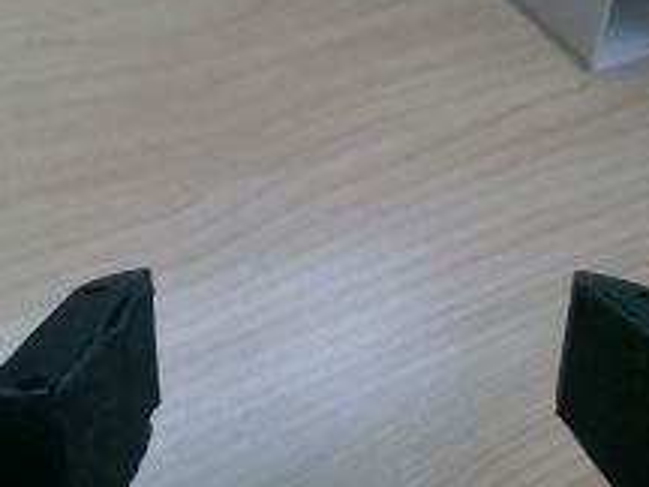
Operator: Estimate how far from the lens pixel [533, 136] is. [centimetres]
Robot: 23.3 cm
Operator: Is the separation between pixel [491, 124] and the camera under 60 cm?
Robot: yes
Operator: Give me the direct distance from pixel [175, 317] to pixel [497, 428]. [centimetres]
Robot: 8.8 cm
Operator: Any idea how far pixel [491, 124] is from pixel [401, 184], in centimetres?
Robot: 4.7 cm
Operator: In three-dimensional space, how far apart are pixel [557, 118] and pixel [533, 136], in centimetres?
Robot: 1.5 cm
